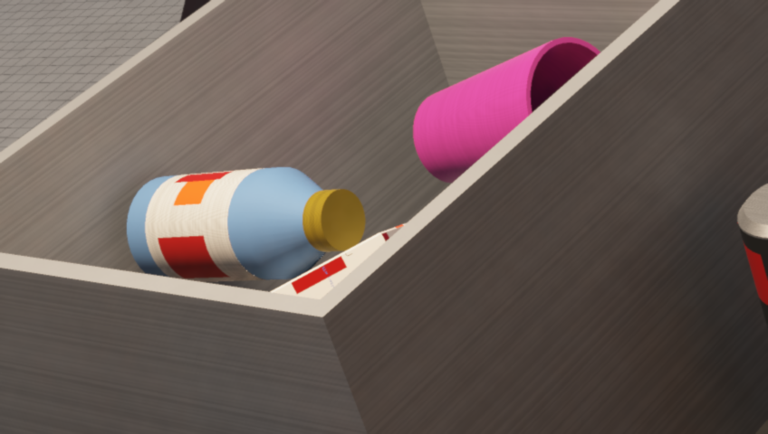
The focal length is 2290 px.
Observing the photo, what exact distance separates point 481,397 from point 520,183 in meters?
0.092

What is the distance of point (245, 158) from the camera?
124.8cm

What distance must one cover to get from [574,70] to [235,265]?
9.41 inches

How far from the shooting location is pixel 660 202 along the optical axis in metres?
1.041

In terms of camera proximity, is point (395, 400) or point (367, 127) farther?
point (367, 127)

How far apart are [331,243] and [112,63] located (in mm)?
3068

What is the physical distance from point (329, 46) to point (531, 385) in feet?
1.191

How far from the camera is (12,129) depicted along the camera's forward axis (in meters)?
3.987

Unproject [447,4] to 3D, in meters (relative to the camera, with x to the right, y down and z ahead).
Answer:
(0.037, -0.124, 1.330)

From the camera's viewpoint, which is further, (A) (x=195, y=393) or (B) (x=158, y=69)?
(B) (x=158, y=69)

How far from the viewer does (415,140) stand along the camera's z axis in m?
1.279

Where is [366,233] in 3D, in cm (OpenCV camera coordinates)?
(-1.0, 1.0, 132.4)

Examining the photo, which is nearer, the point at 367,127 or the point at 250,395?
the point at 250,395

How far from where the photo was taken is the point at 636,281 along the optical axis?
1032 mm

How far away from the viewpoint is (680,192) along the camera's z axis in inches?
41.40

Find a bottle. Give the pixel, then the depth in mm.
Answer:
(240, 225), 1113 mm

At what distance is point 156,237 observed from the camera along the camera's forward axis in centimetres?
115.8

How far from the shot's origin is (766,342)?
3.658ft
